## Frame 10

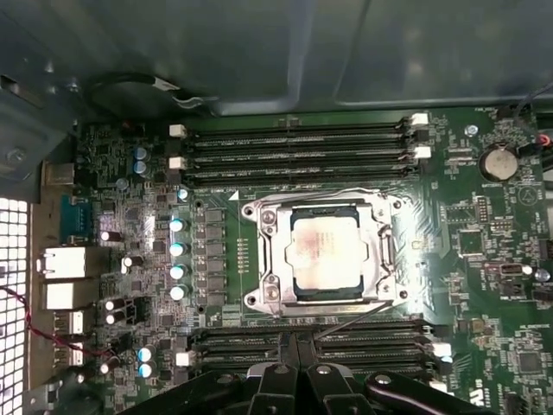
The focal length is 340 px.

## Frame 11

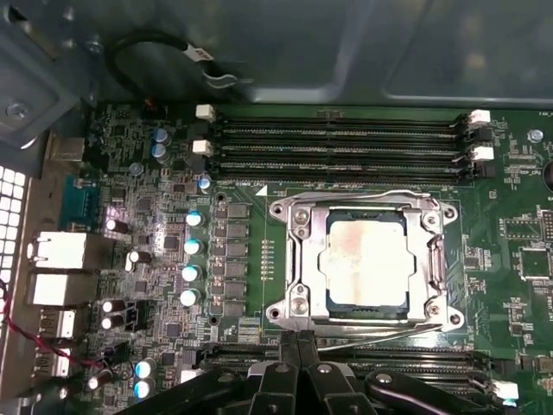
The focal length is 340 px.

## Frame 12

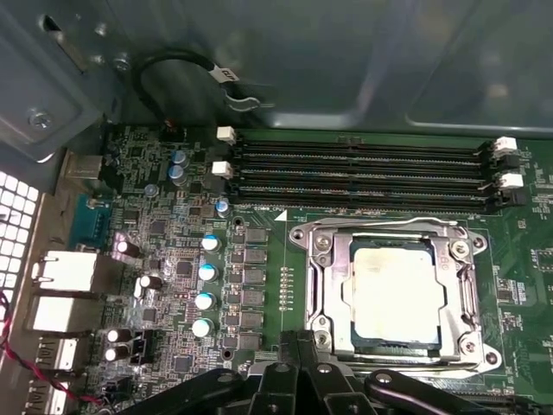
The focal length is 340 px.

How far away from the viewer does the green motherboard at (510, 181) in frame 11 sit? 19.1 cm
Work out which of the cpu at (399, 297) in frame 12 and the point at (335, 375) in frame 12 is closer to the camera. The point at (335, 375) in frame 12
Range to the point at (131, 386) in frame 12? 16.2 cm
